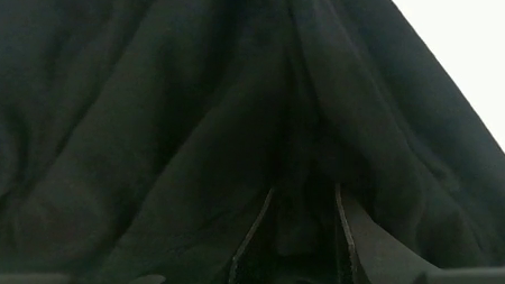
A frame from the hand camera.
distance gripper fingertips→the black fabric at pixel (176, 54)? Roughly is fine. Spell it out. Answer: six centimetres
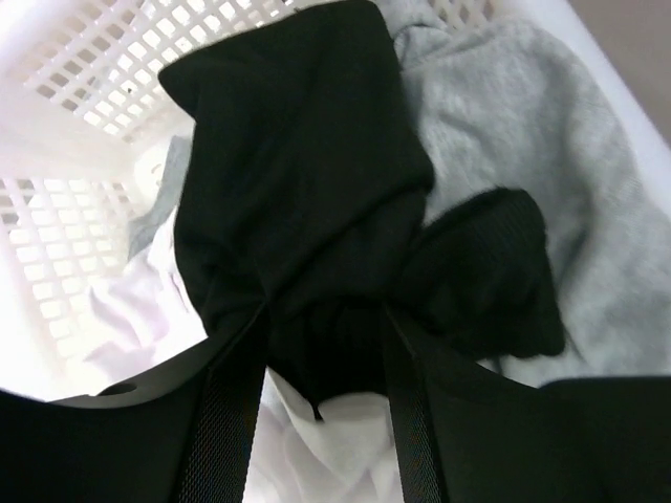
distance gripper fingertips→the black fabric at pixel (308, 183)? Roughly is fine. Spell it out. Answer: four centimetres
